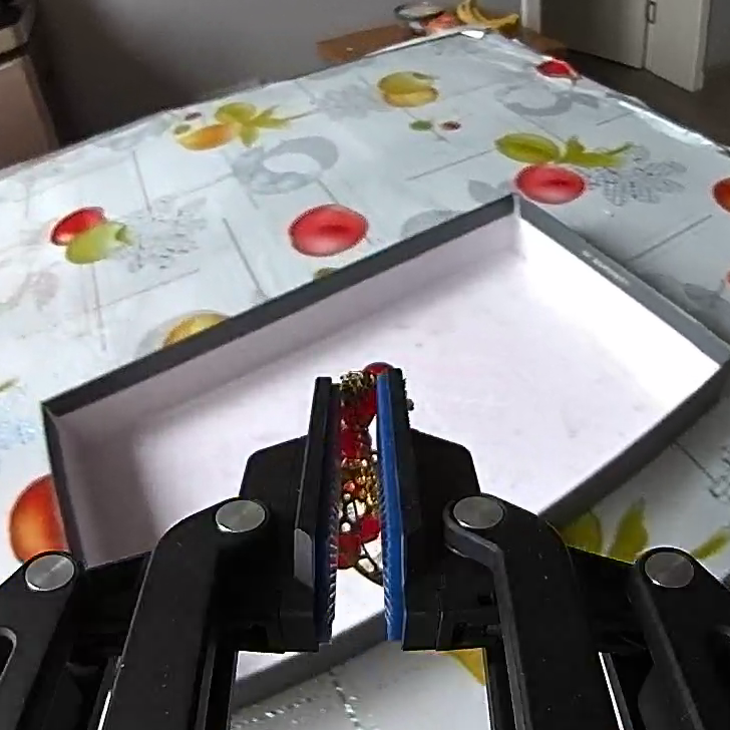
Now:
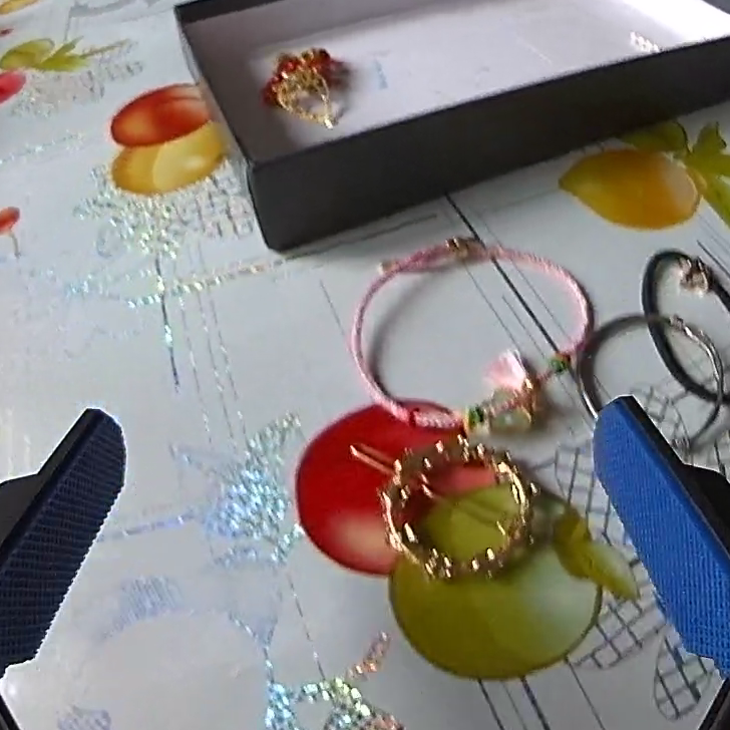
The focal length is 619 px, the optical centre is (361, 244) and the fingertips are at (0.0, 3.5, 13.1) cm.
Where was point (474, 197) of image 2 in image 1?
[356, 670]
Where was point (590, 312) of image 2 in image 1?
out of view
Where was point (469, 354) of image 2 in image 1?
out of view
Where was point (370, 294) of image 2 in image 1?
out of view
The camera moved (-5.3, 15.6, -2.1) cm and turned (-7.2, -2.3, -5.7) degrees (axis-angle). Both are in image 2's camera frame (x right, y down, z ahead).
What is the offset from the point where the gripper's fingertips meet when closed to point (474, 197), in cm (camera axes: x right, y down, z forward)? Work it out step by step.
Same point in image 1: (356, 670)
Lens distortion: too large to triangulate
Depth by eye: about 23.7 cm
Right of the camera = (x - centre x) * depth / focal length = (474 - 361) * 23.7 / 619 = 4.3 cm
Down from the camera = (y - centre y) * depth / focal length = (197 - 244) * 23.7 / 619 = -1.8 cm
Offset = (right, down, depth) - fingertips = (4.3, -1.8, 23.7) - (0.0, 3.5, 13.1) = (4.3, -5.3, 10.6) cm
Would the fingertips close on that exact spot? no
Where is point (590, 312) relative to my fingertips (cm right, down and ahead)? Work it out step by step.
Same point in image 1: out of view, so can't triangulate
Depth by eye: about 19.1 cm
Right of the camera: about 7.4 cm
Down from the camera: about 2.2 cm
Offset = (right, down, depth) - fingertips = (7.4, 2.2, 19.1) - (0.0, 3.5, 13.1) = (7.4, -1.3, 6.0) cm
Would the fingertips close on that exact spot? no
